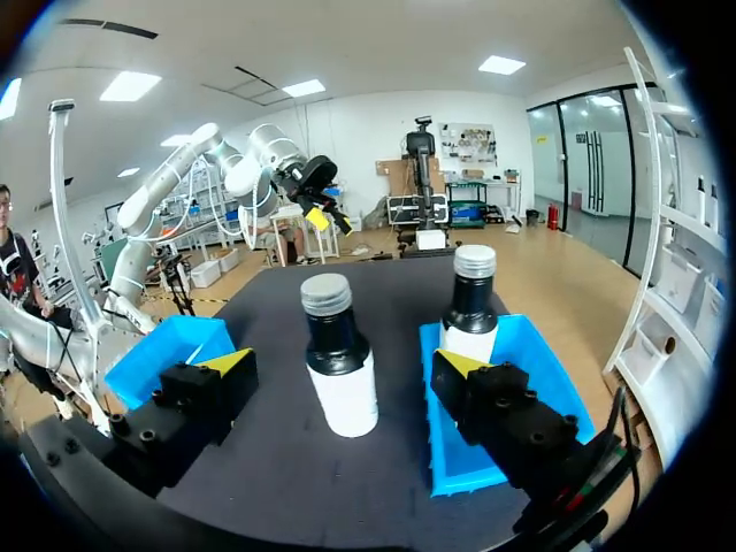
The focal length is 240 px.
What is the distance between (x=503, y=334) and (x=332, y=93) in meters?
4.412

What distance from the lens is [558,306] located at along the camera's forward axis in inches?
56.97

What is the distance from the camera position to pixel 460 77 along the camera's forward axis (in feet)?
8.828

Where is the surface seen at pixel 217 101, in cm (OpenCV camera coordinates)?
(-200.5, -245.9, 252.1)

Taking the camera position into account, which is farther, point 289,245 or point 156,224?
point 289,245

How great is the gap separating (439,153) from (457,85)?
1370 millimetres

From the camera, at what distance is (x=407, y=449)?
21.7 centimetres

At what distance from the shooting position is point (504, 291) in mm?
1822

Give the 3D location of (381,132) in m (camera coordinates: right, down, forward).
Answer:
(0.470, -2.390, 3.783)

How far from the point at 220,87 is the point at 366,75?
2.083 meters

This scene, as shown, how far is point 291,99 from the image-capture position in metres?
3.345

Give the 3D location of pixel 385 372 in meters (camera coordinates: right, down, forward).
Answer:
(0.048, 0.157, 0.345)

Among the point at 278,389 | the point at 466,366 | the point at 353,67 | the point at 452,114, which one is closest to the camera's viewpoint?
the point at 466,366

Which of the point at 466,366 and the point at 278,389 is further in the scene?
the point at 278,389

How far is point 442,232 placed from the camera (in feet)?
8.034

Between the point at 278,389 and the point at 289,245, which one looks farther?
the point at 289,245

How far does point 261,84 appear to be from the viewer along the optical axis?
245.0 centimetres

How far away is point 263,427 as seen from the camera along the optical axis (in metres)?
0.258

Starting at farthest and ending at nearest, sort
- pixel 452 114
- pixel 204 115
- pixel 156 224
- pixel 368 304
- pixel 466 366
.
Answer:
1. pixel 452 114
2. pixel 204 115
3. pixel 156 224
4. pixel 368 304
5. pixel 466 366

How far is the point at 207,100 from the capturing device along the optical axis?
2.350 meters

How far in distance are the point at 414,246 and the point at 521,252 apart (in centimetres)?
138.8

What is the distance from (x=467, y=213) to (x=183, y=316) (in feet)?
13.576

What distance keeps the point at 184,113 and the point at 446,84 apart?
166.45 inches
